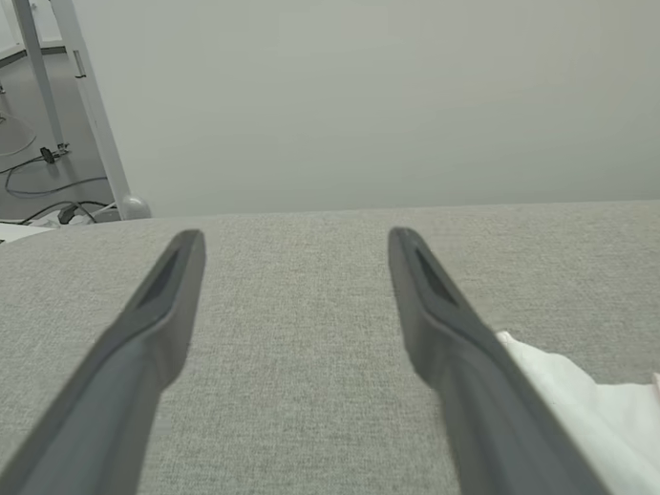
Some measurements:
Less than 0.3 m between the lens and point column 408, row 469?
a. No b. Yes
b.
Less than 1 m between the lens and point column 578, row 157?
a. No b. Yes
b.
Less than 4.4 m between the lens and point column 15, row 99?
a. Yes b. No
a.
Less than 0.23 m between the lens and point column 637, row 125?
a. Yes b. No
b.
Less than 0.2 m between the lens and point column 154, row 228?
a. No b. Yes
a.
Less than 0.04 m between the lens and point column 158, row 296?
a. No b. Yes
a.
